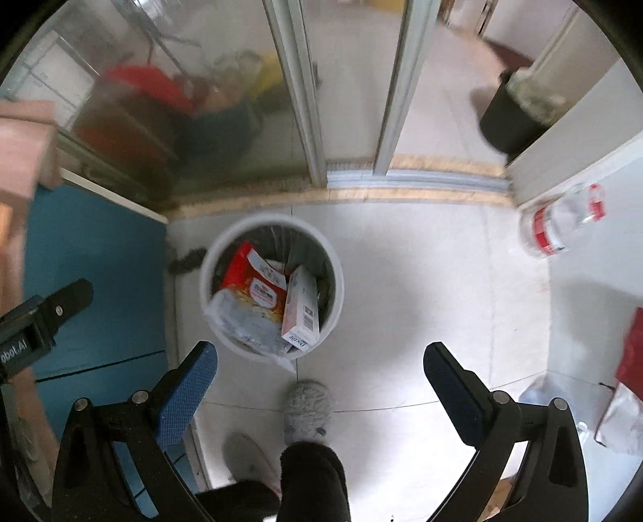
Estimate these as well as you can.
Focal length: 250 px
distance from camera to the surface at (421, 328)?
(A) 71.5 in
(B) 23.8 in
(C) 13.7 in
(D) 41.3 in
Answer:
(B)
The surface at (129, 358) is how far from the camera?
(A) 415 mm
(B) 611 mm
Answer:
(A)
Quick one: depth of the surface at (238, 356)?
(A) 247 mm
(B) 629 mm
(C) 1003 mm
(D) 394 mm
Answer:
(B)
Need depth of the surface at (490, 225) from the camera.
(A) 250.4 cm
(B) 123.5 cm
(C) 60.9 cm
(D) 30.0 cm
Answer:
(C)
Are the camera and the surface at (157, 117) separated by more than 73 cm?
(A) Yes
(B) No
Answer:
(B)
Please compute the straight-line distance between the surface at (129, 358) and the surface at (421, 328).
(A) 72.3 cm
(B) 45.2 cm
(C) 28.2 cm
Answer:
(A)
